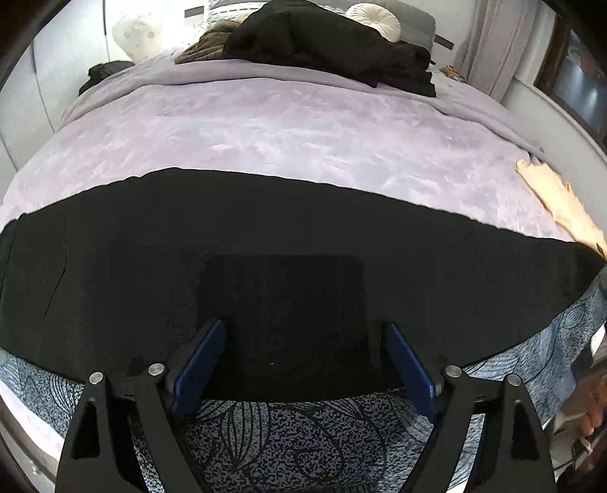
depth of point <299, 403>
No need to be exact. ~4in.
In this picture, how far from the camera is point <494, 190>? No need to be exact. ~9in.
Need depth of point <465, 266> from the camera. No need to be exact. ~6in.
